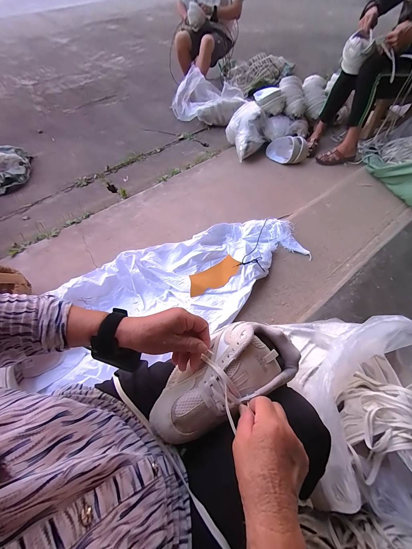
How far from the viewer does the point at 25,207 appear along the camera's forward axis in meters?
1.462

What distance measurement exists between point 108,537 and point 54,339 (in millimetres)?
207

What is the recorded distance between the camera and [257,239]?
3.502ft

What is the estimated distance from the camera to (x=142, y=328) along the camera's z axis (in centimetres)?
30.8

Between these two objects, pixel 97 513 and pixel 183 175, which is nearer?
pixel 97 513

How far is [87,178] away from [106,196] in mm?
299

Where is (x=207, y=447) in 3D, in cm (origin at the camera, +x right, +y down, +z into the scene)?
(0.2, 26.2, 34.5)

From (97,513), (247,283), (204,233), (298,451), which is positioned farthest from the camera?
(204,233)

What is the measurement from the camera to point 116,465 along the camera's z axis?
233mm

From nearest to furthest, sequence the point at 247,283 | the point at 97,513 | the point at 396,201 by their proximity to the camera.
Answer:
the point at 97,513 → the point at 247,283 → the point at 396,201

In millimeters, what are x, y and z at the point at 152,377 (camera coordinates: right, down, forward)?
(-92, 175, 387)

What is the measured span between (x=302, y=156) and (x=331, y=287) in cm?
101.0

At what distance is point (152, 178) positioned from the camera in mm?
1610

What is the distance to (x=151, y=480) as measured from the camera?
251 mm

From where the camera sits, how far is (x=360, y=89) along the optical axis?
1252mm

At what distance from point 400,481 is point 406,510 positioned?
1.51 inches

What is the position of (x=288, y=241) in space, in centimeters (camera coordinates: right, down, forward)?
(38.0, -15.4, 104.9)

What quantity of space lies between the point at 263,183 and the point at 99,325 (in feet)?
4.805

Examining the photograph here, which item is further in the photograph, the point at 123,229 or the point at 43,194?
the point at 43,194

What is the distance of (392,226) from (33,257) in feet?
5.882

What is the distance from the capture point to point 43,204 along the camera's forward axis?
151.7cm

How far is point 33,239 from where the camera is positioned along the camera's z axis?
1290 mm

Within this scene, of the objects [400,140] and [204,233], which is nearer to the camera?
[204,233]
